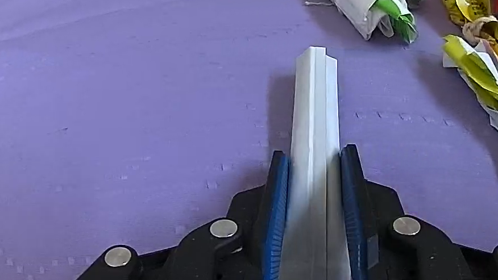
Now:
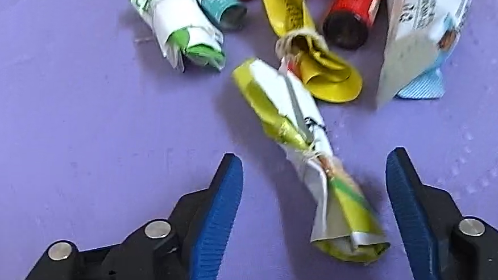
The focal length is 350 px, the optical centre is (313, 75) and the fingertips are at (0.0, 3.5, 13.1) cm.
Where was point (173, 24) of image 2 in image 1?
out of view
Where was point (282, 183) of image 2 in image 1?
[491, 144]
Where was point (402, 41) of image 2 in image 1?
out of view
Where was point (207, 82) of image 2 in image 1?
[398, 51]
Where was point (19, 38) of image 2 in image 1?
out of view
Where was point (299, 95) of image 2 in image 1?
out of view
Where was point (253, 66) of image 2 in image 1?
[461, 42]
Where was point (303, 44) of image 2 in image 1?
[490, 30]
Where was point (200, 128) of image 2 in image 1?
[407, 93]
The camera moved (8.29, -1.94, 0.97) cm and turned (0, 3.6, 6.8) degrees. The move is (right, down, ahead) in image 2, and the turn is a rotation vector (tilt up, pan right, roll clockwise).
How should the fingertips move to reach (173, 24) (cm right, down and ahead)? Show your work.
In image 1: out of view, so can't triangulate
Estimated depth ≈ 16.0 cm
Right of the camera ≈ -6.9 cm
Down from the camera ≈ -2.5 cm
From the fingertips = (right, down, depth) - fingertips = (-6.9, -2.5, 16.0) - (0.0, 3.5, 13.1) = (-6.9, -6.0, 2.9) cm
Would closing now pinch that exact spot? no
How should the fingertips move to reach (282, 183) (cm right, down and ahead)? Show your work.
In image 1: (491, 144)
Lens distortion: too large to triangulate
Estimated depth ≈ 12.8 cm
Right of the camera ≈ -1.2 cm
Down from the camera ≈ 4.1 cm
From the fingertips = (right, down, depth) - fingertips = (-1.2, 4.1, 12.8) - (0.0, 3.5, 13.1) = (-1.2, 0.6, -0.3) cm
Would closing now pinch that exact spot? yes
